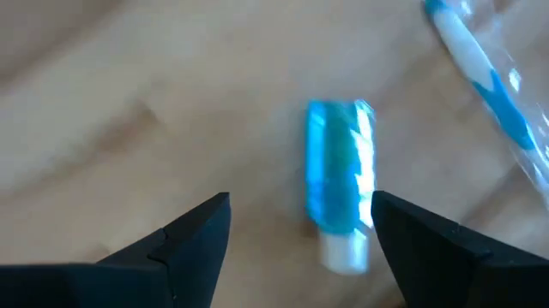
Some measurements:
- the bottle at x=338, y=180 sideways correction: 0.7 inches right
- forward gap from fingertips along the gripper's pointing direction to the bottle at x=338, y=180: 0.8 inches
